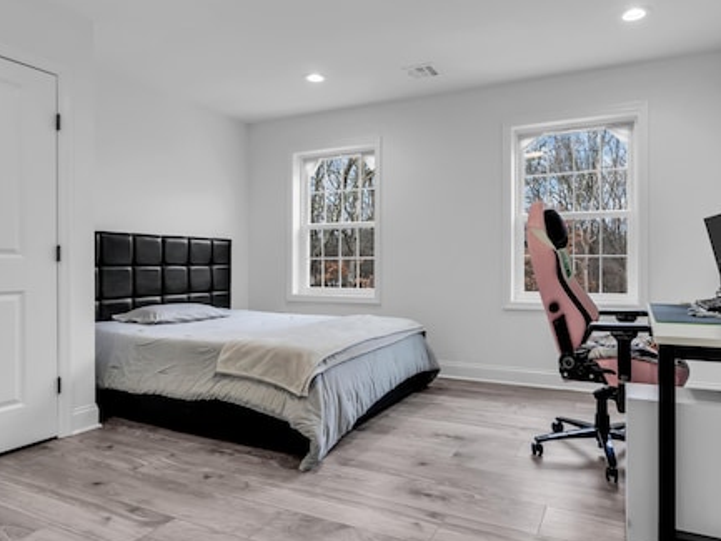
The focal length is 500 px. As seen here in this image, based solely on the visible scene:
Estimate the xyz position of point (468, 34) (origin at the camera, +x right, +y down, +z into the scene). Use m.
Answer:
(0.71, -1.53, 3.20)

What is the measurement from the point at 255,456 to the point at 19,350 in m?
1.37

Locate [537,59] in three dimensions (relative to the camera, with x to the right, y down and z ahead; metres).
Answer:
(1.29, -1.53, 3.56)

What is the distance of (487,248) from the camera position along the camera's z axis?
414cm

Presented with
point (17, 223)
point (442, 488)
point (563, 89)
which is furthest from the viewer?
point (563, 89)

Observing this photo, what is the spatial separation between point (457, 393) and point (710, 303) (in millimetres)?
1866

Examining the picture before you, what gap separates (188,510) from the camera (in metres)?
2.08

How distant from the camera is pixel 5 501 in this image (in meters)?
2.20

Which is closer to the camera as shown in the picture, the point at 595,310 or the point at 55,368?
the point at 595,310

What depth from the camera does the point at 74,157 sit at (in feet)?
9.83

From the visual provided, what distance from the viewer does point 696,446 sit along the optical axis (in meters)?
1.59

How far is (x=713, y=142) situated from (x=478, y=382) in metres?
2.48

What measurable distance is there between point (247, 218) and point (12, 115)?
2733 mm

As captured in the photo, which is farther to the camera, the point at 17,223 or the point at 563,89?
the point at 563,89

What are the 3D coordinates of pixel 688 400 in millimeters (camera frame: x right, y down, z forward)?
(1114, 440, 1640)

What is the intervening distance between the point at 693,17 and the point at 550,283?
200 cm

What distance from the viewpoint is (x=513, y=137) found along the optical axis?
4070 mm

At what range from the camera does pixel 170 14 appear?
3063 millimetres

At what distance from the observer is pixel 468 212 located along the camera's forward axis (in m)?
4.21

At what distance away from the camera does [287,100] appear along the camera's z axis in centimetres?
461

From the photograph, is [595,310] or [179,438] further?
[179,438]

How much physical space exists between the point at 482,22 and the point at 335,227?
2.47 meters

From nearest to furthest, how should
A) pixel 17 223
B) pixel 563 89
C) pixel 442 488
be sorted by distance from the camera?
pixel 442 488 < pixel 17 223 < pixel 563 89
